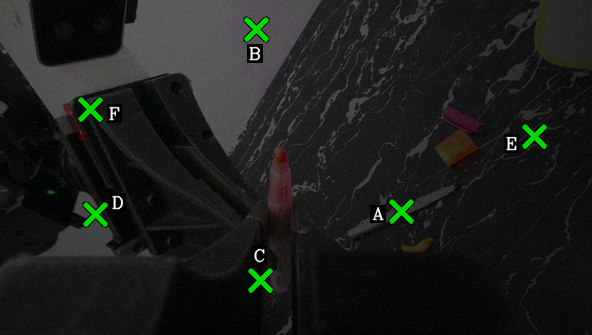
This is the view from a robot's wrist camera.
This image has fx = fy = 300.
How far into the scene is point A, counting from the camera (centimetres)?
31.0 centimetres
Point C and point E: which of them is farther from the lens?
point E
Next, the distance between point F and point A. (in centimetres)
27.5 centimetres
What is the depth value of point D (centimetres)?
62.8 centimetres
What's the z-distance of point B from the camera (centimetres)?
60.3 centimetres
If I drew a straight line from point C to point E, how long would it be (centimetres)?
27.1 centimetres
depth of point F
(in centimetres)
14.2 centimetres
